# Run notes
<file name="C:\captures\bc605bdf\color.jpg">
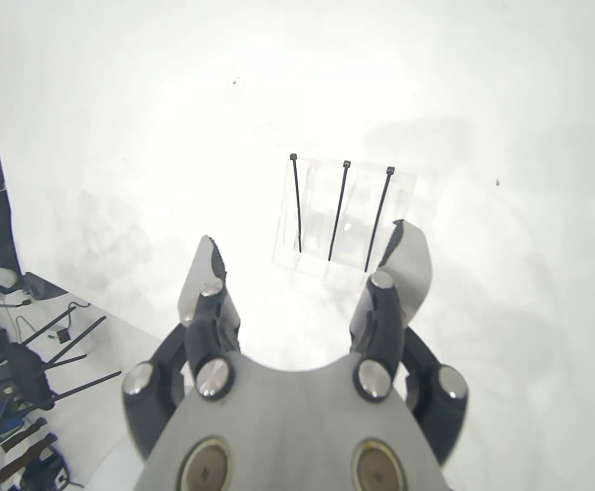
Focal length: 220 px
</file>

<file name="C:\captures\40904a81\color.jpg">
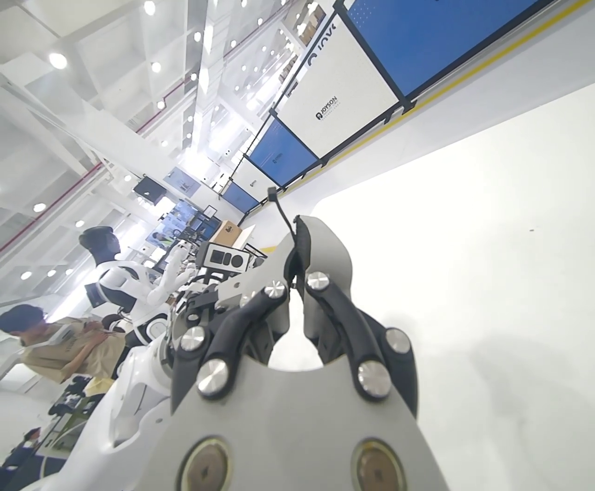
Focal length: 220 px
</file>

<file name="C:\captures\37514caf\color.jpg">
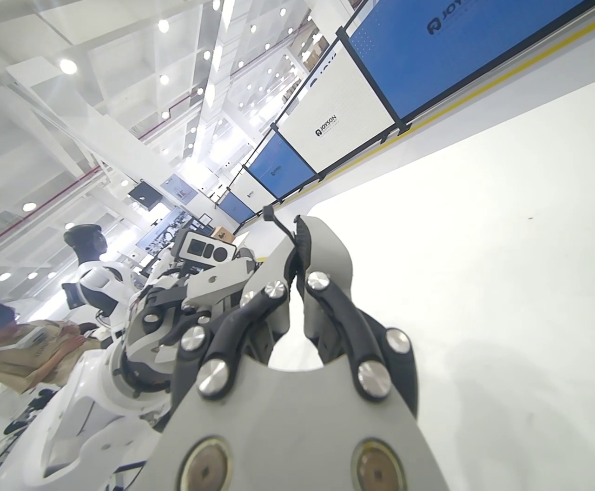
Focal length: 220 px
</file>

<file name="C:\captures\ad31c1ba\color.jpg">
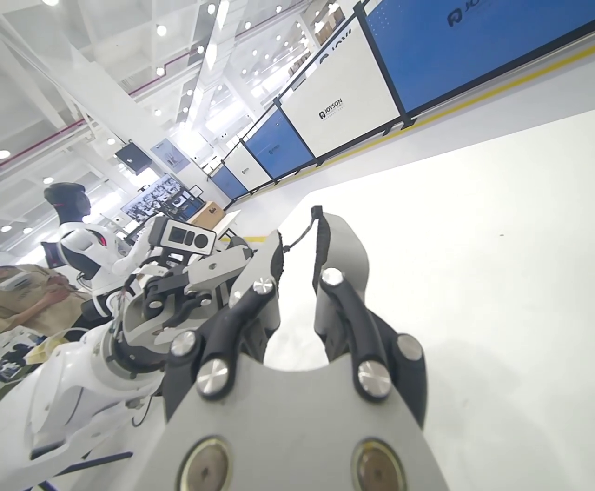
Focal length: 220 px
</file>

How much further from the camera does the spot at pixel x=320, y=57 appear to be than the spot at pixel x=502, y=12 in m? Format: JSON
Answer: {"result_m": 0.725}
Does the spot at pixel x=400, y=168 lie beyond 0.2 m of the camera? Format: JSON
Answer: {"result": true}
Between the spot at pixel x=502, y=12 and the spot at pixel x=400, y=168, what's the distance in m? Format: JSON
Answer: {"result_m": 1.998}
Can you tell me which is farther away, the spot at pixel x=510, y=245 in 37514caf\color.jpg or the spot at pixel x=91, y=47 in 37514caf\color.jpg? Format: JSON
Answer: {"result": "spot at pixel x=91, y=47 in 37514caf\\color.jpg"}
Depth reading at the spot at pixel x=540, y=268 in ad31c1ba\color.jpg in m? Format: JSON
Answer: {"result_m": 0.196}
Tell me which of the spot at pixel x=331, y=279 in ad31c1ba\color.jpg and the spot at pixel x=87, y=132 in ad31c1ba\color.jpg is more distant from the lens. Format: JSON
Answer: {"result": "spot at pixel x=87, y=132 in ad31c1ba\\color.jpg"}
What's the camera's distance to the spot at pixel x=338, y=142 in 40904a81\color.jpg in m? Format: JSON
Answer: {"result_m": 2.770}
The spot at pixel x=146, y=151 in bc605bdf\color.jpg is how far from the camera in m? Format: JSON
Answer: {"result_m": 0.267}
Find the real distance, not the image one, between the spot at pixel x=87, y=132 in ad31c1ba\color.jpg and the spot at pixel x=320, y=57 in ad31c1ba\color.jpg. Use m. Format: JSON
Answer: {"result_m": 5.653}
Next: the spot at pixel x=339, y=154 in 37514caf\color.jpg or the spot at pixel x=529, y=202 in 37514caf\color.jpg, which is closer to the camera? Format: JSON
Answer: {"result": "spot at pixel x=529, y=202 in 37514caf\\color.jpg"}
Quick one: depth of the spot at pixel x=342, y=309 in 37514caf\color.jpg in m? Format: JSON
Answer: {"result_m": 0.078}
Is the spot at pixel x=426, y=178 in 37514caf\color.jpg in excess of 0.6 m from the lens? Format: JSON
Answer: {"result": false}
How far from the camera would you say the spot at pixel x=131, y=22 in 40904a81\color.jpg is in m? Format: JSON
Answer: {"result_m": 4.139}
